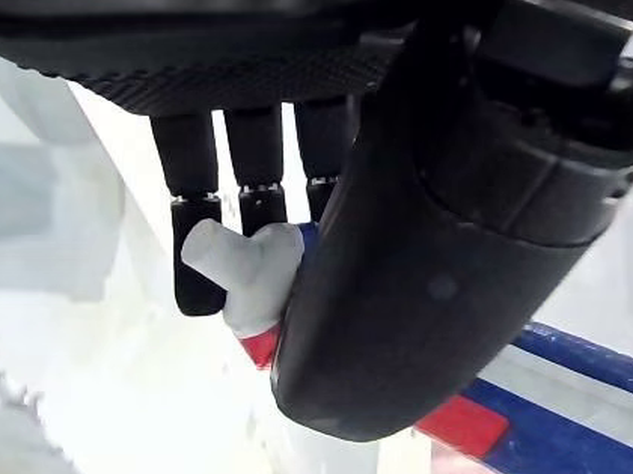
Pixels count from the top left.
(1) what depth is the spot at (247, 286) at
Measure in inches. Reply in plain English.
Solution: The spot at (247, 286) lies at roughly 4.0 inches from the camera.
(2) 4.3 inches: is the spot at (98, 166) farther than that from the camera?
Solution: yes
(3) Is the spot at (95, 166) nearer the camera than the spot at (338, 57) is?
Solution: no
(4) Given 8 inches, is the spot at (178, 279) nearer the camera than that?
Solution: yes
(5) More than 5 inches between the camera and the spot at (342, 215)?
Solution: no
